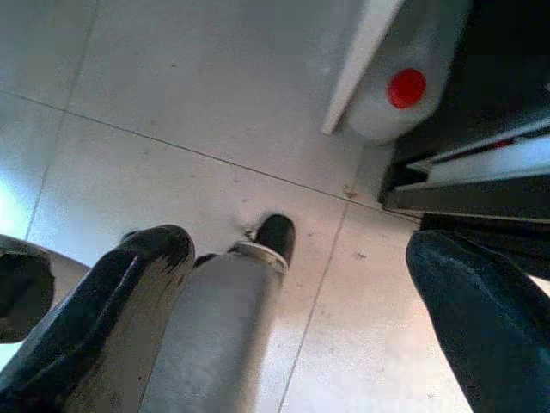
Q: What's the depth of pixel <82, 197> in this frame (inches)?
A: 26.3 inches from the camera.
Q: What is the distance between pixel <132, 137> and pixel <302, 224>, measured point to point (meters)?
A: Looks like 0.360 meters.
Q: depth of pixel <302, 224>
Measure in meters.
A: About 0.640 meters from the camera.
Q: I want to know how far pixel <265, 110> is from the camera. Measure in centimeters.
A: About 63.6 centimeters from the camera.
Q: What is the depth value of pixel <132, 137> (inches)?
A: I'd estimate 25.9 inches.
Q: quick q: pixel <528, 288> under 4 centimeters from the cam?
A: No
